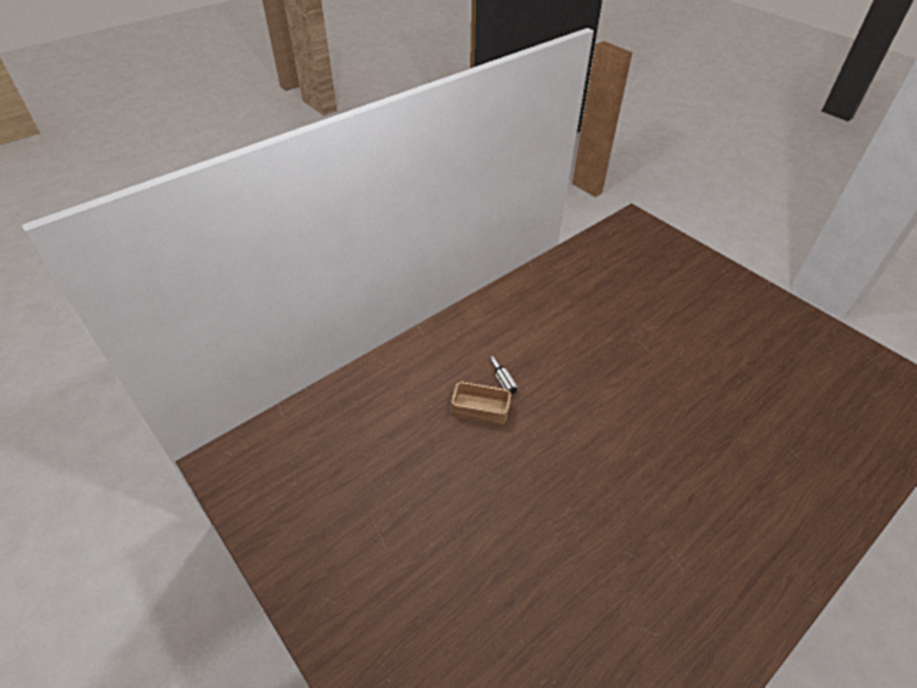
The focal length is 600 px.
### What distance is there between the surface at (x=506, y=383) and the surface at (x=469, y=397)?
3.2 inches.

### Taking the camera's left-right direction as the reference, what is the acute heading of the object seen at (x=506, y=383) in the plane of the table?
67°.

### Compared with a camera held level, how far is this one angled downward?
47°.

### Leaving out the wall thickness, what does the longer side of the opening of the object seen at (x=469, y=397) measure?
4.0 inches.

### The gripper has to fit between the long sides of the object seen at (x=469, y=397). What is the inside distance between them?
2.1 inches.

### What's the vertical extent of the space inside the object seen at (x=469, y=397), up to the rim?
1.4 inches.

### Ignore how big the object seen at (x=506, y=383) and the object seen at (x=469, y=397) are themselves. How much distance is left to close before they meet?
0.6 inches.

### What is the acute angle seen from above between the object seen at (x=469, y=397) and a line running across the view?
12°.

